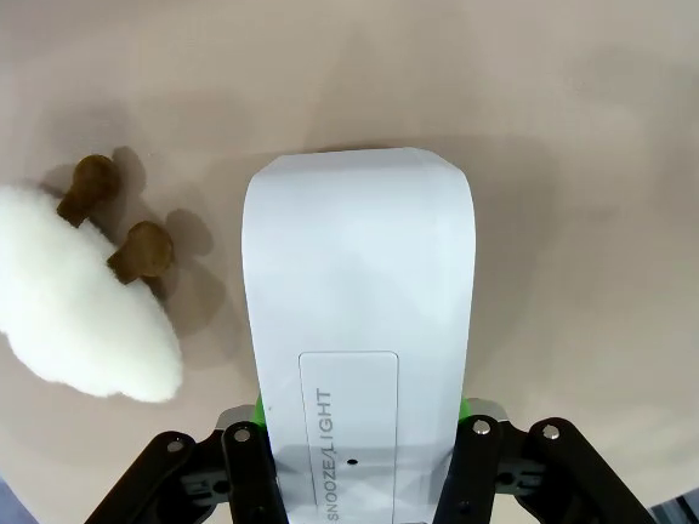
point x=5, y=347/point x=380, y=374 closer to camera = point x=380, y=374
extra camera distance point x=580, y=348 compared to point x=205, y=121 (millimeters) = 34
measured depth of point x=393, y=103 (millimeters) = 141
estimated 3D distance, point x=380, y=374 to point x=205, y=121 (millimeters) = 106
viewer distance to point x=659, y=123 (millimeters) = 141
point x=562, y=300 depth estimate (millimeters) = 168
